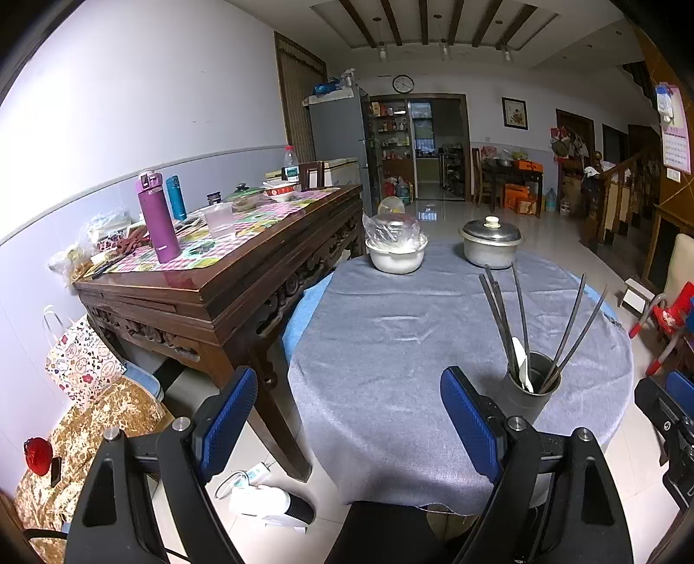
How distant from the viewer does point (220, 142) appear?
1484mm

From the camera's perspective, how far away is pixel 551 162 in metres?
3.27

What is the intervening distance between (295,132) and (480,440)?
10.113ft

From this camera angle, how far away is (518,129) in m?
3.23

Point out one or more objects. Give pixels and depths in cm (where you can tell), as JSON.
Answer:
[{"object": "carved wooden side table", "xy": [226, 278], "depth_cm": 41.1}, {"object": "lidded metal pot", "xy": [490, 245], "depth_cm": 67.0}, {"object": "holder", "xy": [527, 391]}, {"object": "plastic bag", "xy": [387, 232], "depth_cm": 69.4}]

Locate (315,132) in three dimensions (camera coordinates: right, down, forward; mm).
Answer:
(-378, -1980, 2748)

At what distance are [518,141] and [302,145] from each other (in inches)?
147.46

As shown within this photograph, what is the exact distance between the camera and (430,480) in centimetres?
27.2

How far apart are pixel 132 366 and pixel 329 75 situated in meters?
4.49

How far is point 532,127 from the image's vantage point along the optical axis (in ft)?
10.20

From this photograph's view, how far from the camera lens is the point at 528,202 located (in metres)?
3.34

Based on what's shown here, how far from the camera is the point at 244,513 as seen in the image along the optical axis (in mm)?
528

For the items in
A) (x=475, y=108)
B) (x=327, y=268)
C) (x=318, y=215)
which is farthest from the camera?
(x=475, y=108)

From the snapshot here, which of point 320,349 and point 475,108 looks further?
point 475,108

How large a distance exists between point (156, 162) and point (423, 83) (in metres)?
4.43

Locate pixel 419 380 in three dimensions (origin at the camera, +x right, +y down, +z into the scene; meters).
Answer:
(0.121, 0.137, 0.417)

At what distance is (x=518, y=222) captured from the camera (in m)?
3.04
